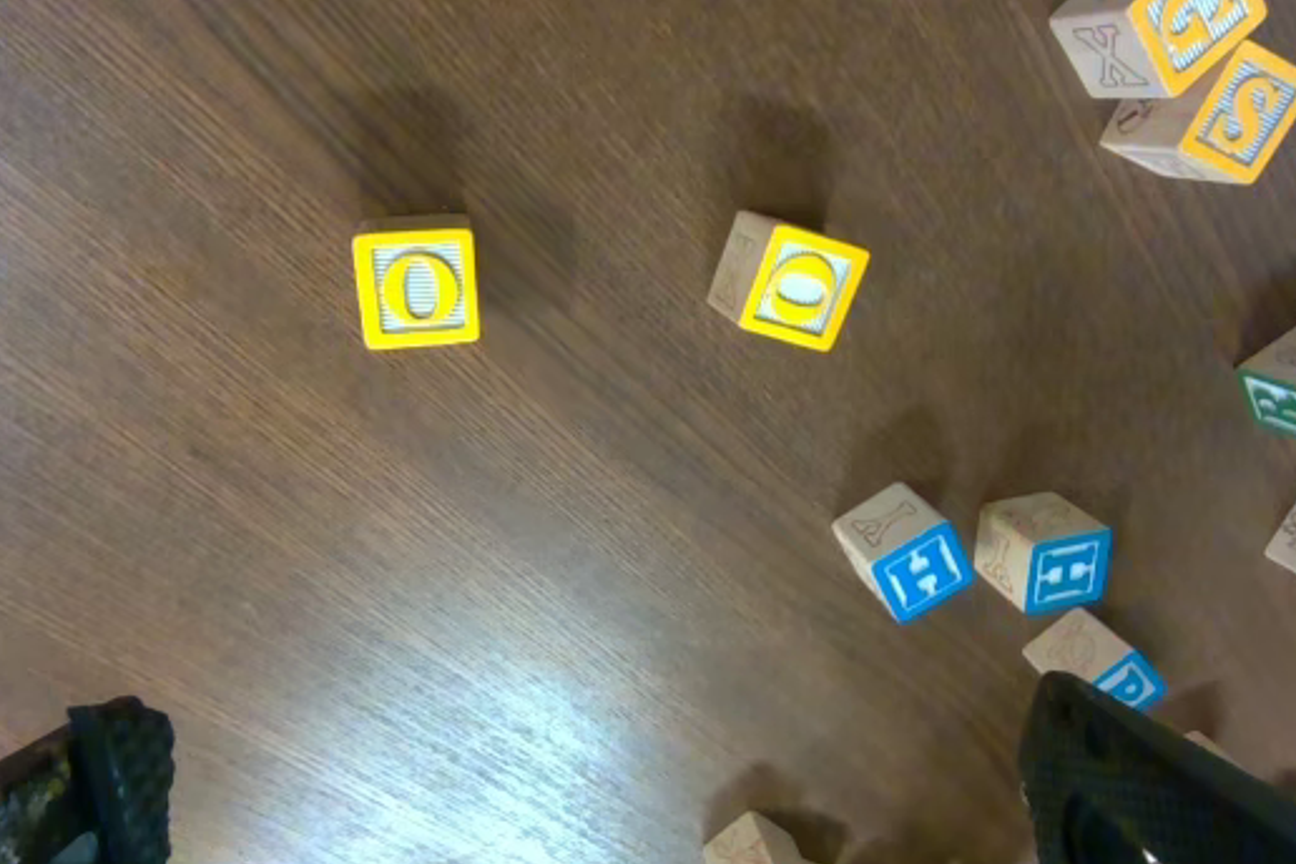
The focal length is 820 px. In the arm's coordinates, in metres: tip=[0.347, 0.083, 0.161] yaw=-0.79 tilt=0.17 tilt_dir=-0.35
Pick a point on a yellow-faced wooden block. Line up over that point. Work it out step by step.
Yellow-faced wooden block: at (410, 249)
Where the gripper would land: (484, 353)
Error right in the image ≈ -0.020 m
Error up in the image ≈ 0.037 m
Image right, in the arm's axes = (cos(yaw), sin(yaw)) = (cos(-0.79), sin(-0.79)) = (0.704, -0.710)
Image up, in the arm's axes = (-sin(yaw), cos(yaw)) = (0.710, 0.704)
Move = error right × image right + error up × image up = -0.020 × (0.704, -0.710) + 0.037 × (0.710, 0.704) = (0.012, 0.040) m
Target = tip + move = (0.347, 0.083) + (0.012, 0.040) = (0.359, 0.123) m
Distance to move = √(0.012² + 0.040²) = 0.042 m
Lined up already (within 0.02 m)? 0.042 ≥ 0.02, so no
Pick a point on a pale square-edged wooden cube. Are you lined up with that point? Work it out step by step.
Pale square-edged wooden cube: at (1041, 553)
Where the gripper would land: (484, 353)
Error right in the image ≈ 0.186 m
Error up in the image ≈ -0.068 m
Image right, in the arm's axes = (cos(yaw), sin(yaw)) = (cos(-0.79), sin(-0.79)) = (0.704, -0.710)
Image up, in the arm's axes = (-sin(yaw), cos(yaw)) = (0.710, 0.704)
Move = error right × image right + error up × image up = 0.186 × (0.704, -0.710) + (-0.068) × (0.710, 0.704) = (0.083, -0.180) m
Target = tip + move = (0.347, 0.083) + (0.083, -0.180) = (0.430, -0.097) m
Distance to move = √(0.083² + (-0.180)²) = 0.198 m
Lined up (within 0.02 m)? 0.198 ≥ 0.02, so no
